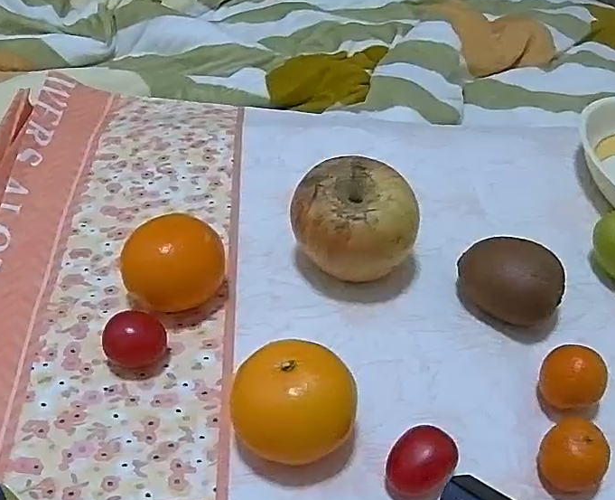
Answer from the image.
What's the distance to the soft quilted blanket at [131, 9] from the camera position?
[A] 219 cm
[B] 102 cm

[B]

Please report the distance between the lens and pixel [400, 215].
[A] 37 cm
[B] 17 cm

[A]

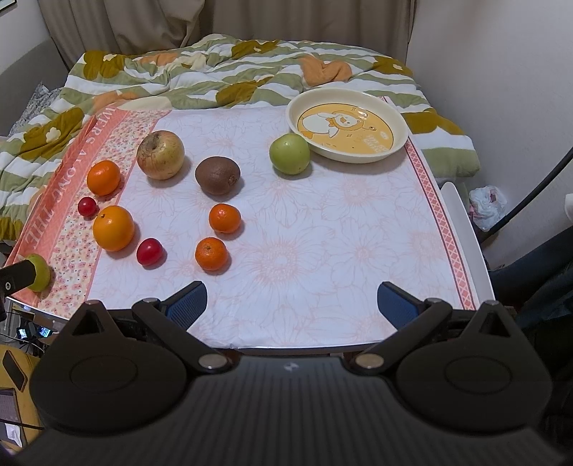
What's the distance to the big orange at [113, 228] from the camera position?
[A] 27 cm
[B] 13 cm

[A]

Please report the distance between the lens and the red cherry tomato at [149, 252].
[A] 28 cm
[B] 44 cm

[A]

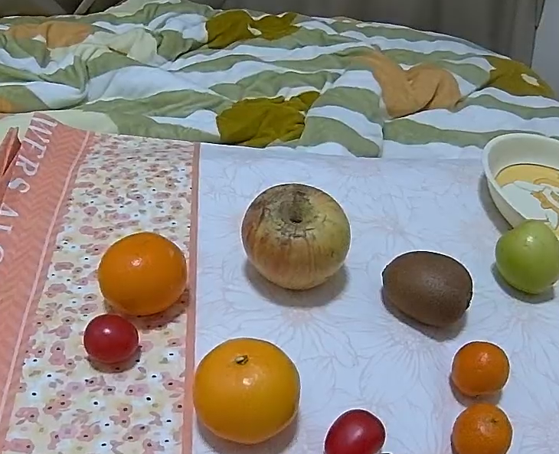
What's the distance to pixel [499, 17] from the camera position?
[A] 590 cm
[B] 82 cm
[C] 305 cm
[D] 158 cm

[D]

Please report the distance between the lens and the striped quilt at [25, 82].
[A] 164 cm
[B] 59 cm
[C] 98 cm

[C]

